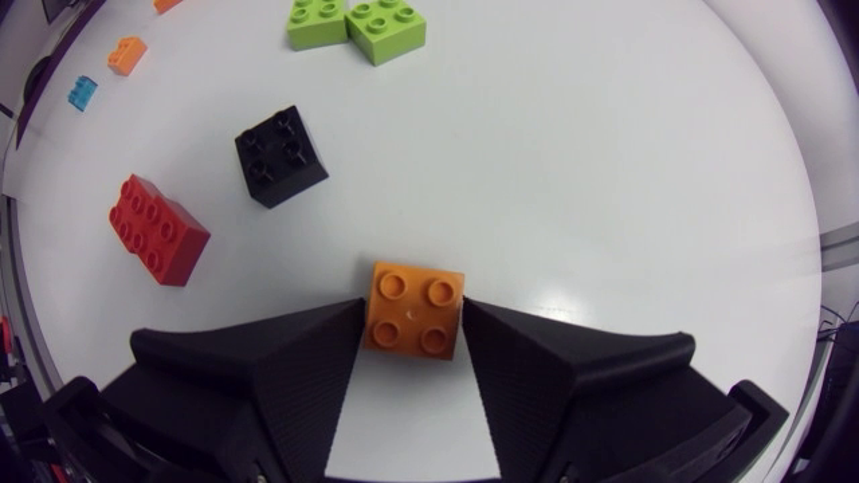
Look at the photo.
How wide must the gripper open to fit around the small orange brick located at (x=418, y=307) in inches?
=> about 1.2 in
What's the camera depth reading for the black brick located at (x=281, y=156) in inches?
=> about 4.3 in
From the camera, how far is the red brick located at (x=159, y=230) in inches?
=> about 4.0 in
